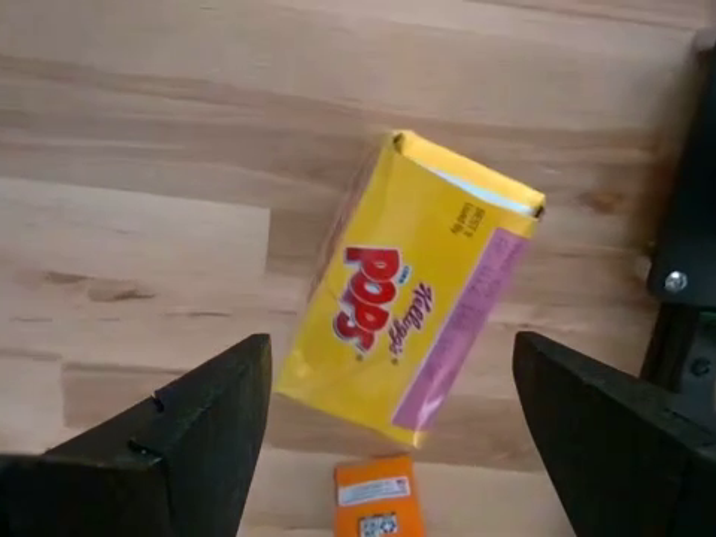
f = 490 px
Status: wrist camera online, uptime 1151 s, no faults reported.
Tell me the distance from the camera to point (148, 130). Use metres. Return JSON. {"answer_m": 0.219}
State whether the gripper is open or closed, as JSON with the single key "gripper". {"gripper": "open"}
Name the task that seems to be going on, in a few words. Picking up a cereal box
Give me the range from the camera to point (639, 172). Use metres. Return JSON. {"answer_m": 0.230}
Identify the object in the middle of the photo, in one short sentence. It is a small yellow box of Kellogg's Corn Pops cereal.
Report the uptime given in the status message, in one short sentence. The uptime is 1151 s.
